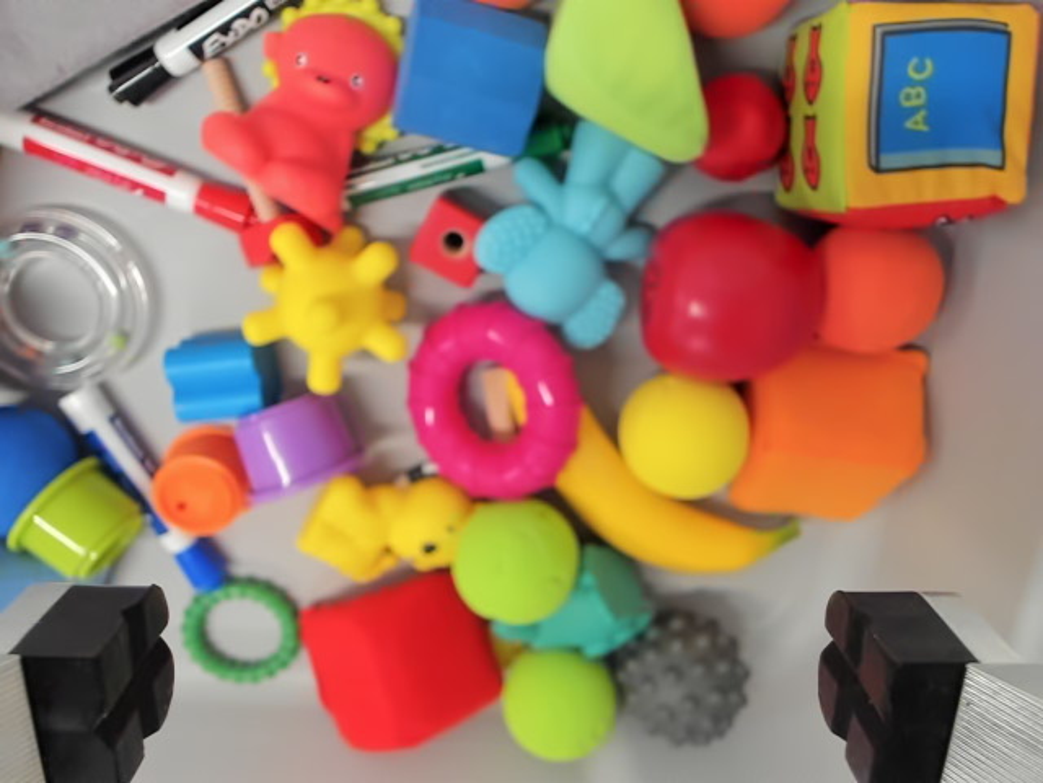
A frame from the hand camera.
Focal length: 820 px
To grasp the yellow ball near (683, 436), the gripper must open about 61 millimeters.
The distance between the lens and the red block near (400, 661) is 410 millimeters.
A string stretched from the white bin near (980, 539) to the yellow spiky toy near (331, 300) would measure 304 millimeters.
Between the orange block near (831, 433) and the soft ABC cube, the one that comes first in depth is the soft ABC cube.
